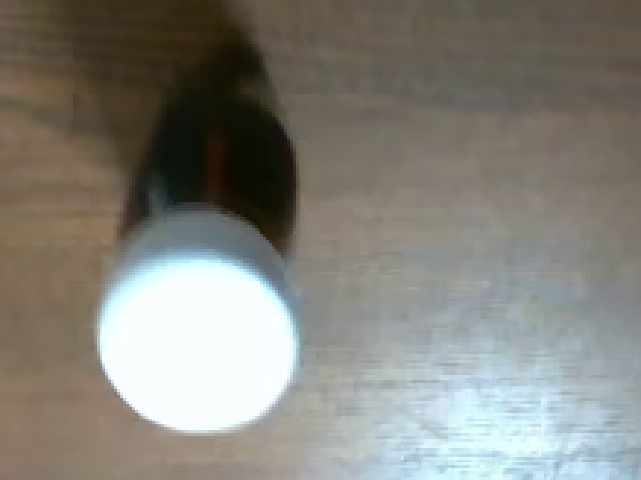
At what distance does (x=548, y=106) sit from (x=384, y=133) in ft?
0.139

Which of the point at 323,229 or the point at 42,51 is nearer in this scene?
the point at 42,51

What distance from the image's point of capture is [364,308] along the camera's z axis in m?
0.263

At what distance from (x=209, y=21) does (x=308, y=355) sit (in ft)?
0.312

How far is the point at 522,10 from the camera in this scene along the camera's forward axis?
240 mm

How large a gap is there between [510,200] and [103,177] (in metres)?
0.107

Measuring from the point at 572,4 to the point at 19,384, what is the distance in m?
0.178

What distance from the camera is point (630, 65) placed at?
24.7 cm

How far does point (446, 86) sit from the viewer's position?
244 millimetres

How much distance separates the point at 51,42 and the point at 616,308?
0.168 meters

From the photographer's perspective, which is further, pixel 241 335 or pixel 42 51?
pixel 42 51

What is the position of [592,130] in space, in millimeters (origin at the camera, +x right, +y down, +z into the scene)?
(70, -28, 252)

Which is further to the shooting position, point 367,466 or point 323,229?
point 367,466

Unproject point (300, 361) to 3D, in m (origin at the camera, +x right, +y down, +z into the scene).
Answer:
(-0.006, 0.034, 0.266)

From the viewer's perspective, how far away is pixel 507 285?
0.867 feet

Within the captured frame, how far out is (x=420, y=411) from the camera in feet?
0.902

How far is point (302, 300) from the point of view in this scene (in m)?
0.260

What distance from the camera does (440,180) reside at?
25.3 cm

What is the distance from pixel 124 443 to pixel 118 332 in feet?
0.472

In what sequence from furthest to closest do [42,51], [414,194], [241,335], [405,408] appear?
[405,408]
[414,194]
[42,51]
[241,335]

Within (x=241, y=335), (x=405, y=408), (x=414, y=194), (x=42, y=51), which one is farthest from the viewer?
(x=405, y=408)

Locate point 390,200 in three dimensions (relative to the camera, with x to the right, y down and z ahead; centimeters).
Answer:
(1.8, -1.0, 25.3)

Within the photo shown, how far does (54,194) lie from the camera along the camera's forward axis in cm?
24.4
